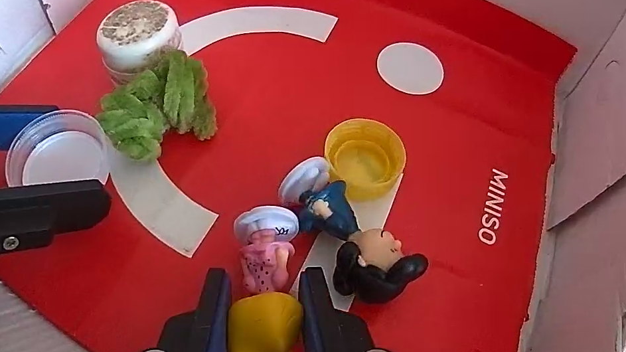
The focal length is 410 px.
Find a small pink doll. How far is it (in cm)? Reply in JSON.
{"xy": [266, 230], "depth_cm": 12.3}
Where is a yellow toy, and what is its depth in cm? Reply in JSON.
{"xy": [266, 321], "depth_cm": 10.1}
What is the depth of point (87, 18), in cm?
20.3
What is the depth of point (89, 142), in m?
0.146
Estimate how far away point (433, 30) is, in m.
0.185
